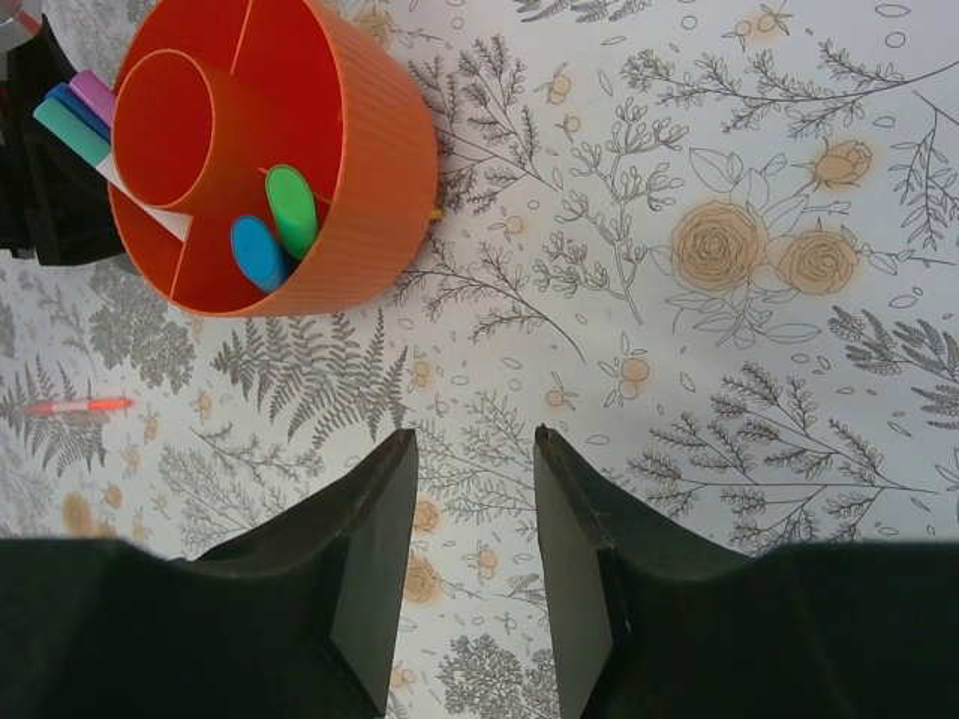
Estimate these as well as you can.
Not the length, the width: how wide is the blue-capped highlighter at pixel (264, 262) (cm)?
1.7cm
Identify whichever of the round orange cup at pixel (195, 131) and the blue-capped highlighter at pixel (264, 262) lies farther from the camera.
the round orange cup
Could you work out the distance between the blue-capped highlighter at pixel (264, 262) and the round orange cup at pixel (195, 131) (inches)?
3.8in
